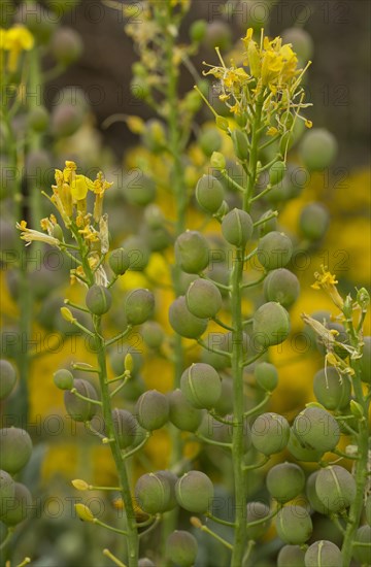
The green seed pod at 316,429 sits 33.2 cm from the camera.
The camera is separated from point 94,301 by 33.9 cm.
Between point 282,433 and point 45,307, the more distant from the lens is point 45,307.
